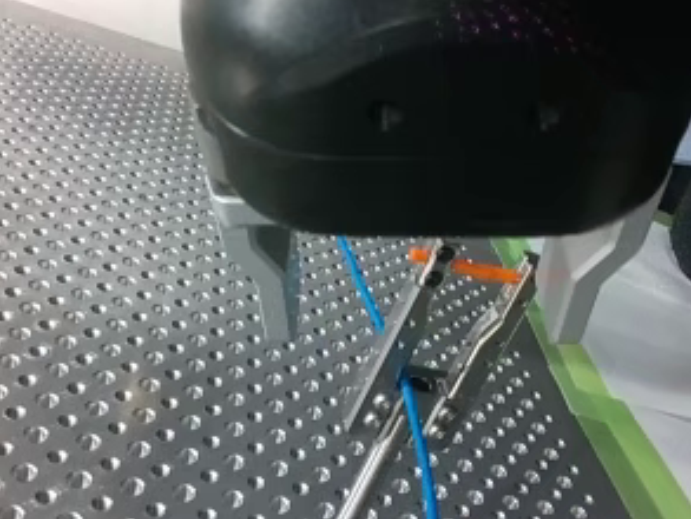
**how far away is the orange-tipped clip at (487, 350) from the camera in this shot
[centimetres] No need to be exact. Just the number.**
18

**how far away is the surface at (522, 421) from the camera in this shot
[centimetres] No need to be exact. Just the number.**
41

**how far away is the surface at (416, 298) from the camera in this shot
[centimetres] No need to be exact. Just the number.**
17

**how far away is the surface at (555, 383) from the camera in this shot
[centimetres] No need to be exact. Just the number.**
46

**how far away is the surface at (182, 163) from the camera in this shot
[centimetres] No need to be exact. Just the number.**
55

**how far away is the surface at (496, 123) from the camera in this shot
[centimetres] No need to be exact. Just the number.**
8

